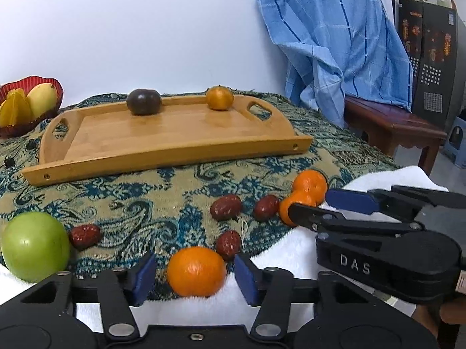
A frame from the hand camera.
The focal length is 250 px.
Input: If the robot visits the green apple first and then the dark round fruit at [144, 101], which way does it travel between them, left or right?
Output: Right.
Input: If the dark round fruit at [144, 101] stays put and the green apple is nudged so they separate, which way is the green apple nudged, left or right, as the camera sees it?
Output: Left.
Input: Moving the blue cloth at [331, 46] which way, left or right, would make it less off-centre in the picture?
Output: Left.
